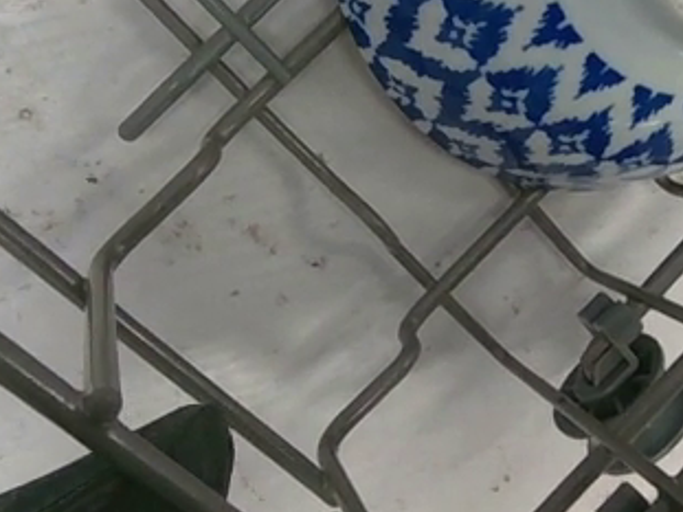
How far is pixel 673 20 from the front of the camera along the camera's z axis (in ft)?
0.465

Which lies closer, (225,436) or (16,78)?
(225,436)

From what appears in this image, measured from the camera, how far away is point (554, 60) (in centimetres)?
15.1

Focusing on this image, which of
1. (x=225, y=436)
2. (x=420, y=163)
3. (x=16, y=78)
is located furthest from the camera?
(x=420, y=163)

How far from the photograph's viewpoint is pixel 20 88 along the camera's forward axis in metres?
0.198

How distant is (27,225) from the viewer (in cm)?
20.4

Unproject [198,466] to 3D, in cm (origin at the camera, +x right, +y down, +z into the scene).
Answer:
(-2.0, 3.0, 14.0)

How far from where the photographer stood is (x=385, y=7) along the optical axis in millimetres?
162

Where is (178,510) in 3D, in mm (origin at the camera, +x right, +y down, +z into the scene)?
(-21, 34, 129)

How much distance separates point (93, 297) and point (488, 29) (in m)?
0.086

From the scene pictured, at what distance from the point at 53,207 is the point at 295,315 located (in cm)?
5.4

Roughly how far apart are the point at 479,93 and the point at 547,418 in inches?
4.40

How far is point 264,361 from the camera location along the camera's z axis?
22.1 cm

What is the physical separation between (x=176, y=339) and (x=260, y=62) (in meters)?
0.062

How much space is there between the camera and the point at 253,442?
0.212 metres

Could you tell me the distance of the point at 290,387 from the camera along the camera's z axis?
0.734 ft

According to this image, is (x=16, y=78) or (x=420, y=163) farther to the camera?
(x=420, y=163)

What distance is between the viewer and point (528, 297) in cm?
23.2

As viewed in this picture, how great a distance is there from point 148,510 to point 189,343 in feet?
0.308

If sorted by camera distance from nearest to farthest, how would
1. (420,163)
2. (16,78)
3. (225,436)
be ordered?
(225,436) < (16,78) < (420,163)

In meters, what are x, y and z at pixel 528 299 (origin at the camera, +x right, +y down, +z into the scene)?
(0.047, 0.011, 0.232)

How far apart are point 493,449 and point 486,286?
0.044 m
